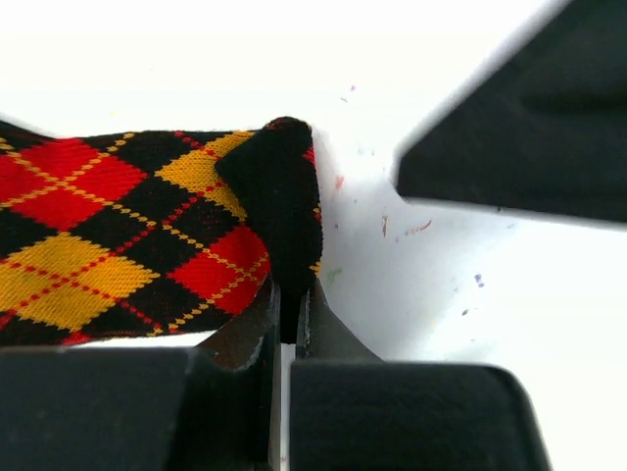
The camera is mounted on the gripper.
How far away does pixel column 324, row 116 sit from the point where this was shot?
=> 16.3 cm
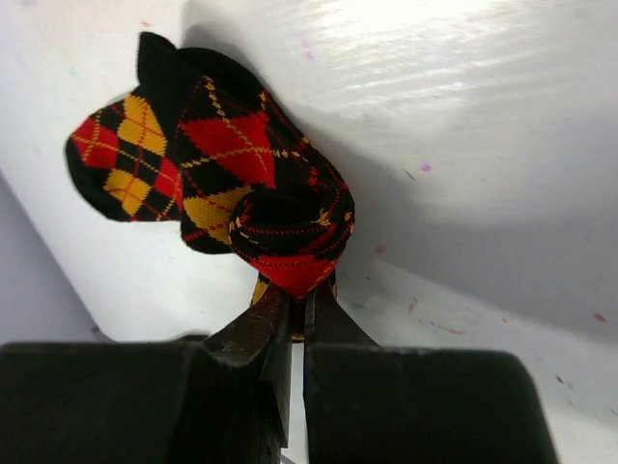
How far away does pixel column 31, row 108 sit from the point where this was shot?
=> 32.2 cm
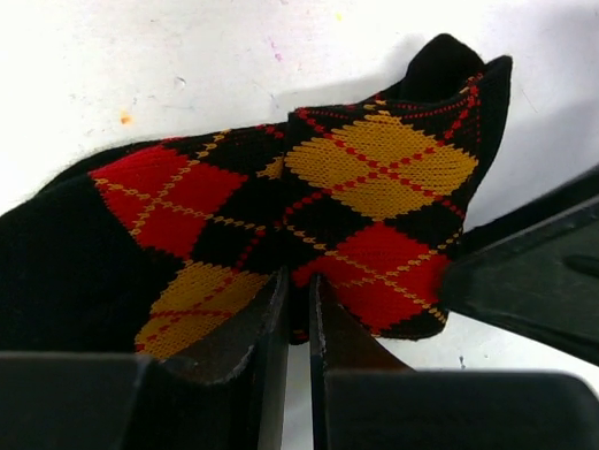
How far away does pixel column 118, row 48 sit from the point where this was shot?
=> 14.2 cm
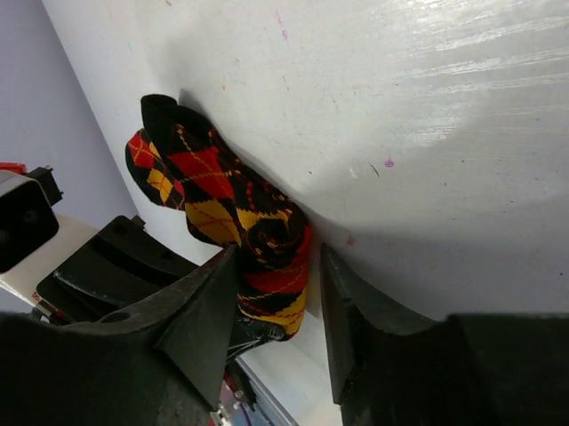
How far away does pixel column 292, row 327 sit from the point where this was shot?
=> 17.6 cm
